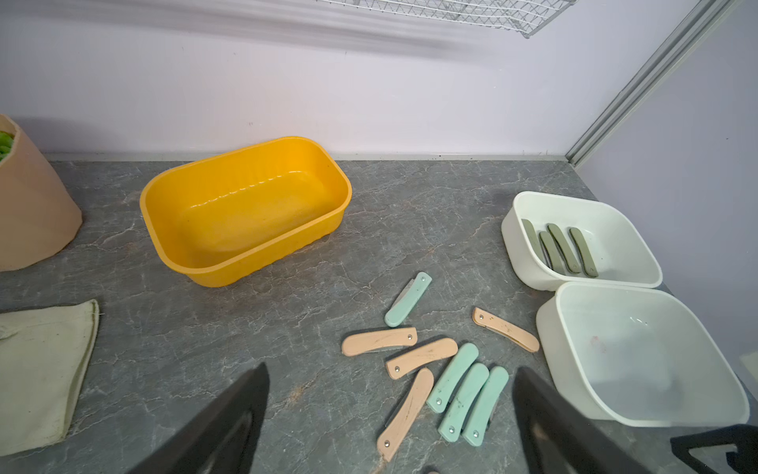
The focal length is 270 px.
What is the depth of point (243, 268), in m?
0.332
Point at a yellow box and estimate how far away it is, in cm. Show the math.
Pixel: (233, 209)
Edge pixels: (222, 154), (275, 260)
Span in the image = sqrt((275 - 222)**2 + (260 - 154)**2) = 119 px
True span ~ 16.9 cm
Distance = focal length * true span / span in the image = 270 * 16.9 / 119 = 38.3 cm
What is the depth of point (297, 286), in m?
0.368
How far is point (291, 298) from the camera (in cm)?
35.7
